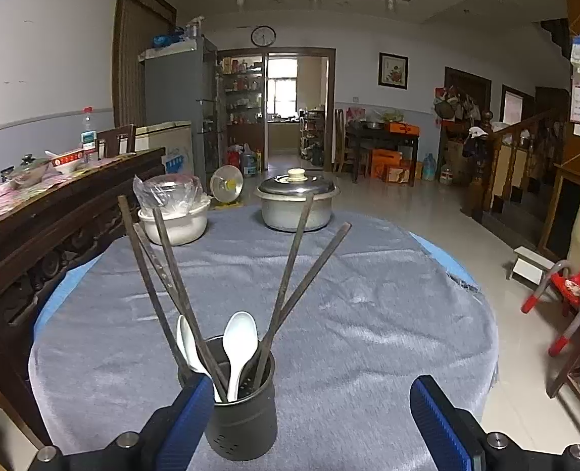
### Can you tell how far the surface at (411, 80) is from the camera, in m? Tell me briefly.
About 4.31m from the camera.

### ok so the surface at (390, 64) and the surface at (534, 336), which one is further away from the camera in this shot
Tell me briefly.
The surface at (390, 64).

### Which lies at the greater depth: the surface at (167, 203) or the surface at (391, 345)? Answer in a sentence.
The surface at (167, 203) lies farther out.

